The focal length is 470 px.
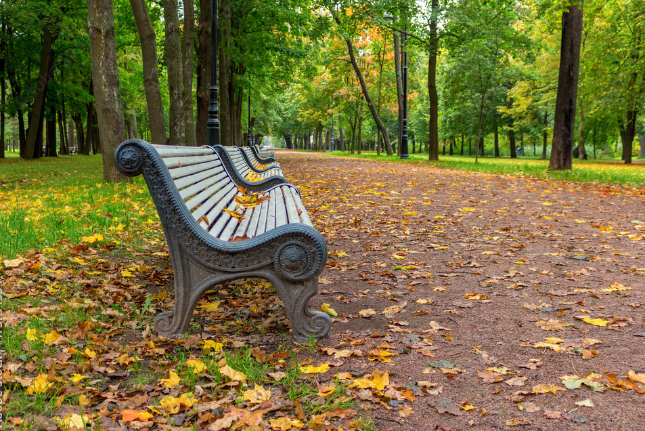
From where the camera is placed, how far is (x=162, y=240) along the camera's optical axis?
5.16 metres

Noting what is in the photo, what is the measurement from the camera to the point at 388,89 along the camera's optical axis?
32886mm

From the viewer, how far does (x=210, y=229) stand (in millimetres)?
3000

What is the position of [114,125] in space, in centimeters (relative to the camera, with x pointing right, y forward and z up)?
(-374, 848, 161)

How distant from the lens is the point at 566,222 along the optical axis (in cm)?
640

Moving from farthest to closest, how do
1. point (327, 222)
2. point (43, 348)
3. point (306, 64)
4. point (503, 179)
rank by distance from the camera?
point (306, 64)
point (503, 179)
point (327, 222)
point (43, 348)

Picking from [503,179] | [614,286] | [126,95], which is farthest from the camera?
[126,95]

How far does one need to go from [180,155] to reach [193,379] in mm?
1621

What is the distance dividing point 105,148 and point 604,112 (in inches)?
998

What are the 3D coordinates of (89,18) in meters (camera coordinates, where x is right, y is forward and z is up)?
(-3.97, 8.02, 3.35)

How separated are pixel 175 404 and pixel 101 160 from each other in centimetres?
2233

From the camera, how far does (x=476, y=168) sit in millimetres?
16836

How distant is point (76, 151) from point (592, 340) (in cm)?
4746

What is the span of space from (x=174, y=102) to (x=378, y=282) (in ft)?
25.0

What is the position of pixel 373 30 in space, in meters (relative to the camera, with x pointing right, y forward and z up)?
(2.72, 25.01, 9.82)

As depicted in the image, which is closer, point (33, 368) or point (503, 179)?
point (33, 368)

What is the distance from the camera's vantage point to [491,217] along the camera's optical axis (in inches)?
272

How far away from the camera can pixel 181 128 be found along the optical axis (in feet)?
33.9

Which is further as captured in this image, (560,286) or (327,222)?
(327,222)

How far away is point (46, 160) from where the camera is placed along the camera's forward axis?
69.1ft

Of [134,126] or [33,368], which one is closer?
[33,368]

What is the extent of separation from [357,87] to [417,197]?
84.4ft

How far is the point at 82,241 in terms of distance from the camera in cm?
448
